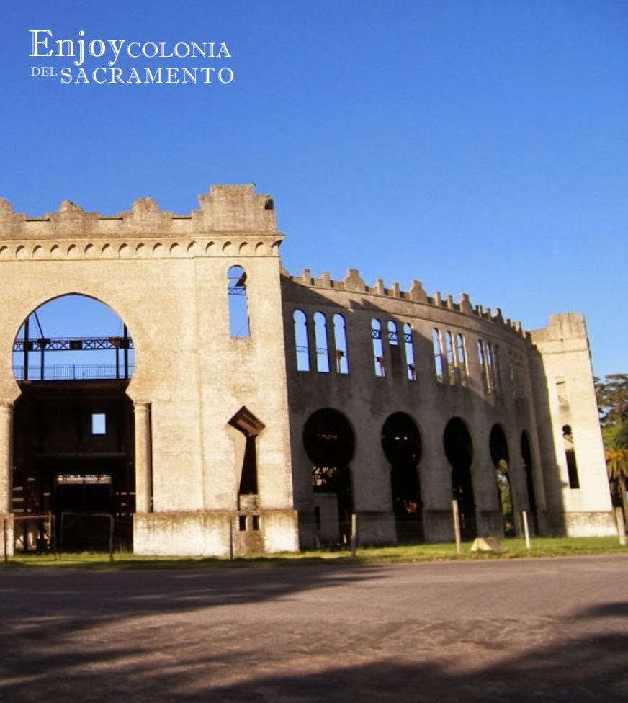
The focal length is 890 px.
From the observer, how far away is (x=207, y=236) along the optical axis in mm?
33406

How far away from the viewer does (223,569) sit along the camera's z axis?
2286cm

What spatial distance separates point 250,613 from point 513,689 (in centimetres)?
508

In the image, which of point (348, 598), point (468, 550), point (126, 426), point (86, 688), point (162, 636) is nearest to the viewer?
point (86, 688)

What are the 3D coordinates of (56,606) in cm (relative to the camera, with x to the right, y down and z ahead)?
(-355, 351, 1221)

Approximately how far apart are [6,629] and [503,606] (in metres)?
6.34

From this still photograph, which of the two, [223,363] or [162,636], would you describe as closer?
[162,636]

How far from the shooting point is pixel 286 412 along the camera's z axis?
3216 cm

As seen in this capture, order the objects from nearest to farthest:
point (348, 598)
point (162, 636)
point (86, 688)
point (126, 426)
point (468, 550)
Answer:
point (86, 688) < point (162, 636) < point (348, 598) < point (468, 550) < point (126, 426)

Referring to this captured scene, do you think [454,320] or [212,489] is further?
[454,320]

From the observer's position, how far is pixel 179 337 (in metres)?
32.7

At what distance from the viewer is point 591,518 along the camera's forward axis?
50156 millimetres

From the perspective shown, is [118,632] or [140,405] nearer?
[118,632]

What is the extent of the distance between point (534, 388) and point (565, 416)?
246cm

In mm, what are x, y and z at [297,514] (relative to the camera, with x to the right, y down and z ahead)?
(-598, 5761, 31312)

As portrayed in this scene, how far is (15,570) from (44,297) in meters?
12.6

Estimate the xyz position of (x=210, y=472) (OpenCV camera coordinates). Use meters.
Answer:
(-3.65, 4.26, 31.34)

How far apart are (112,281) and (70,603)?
858 inches

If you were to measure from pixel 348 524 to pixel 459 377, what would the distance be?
402 inches

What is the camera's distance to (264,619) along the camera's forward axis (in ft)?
35.4

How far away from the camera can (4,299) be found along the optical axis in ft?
107

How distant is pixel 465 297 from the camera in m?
47.9

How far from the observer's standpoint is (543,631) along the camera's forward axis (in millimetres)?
9695
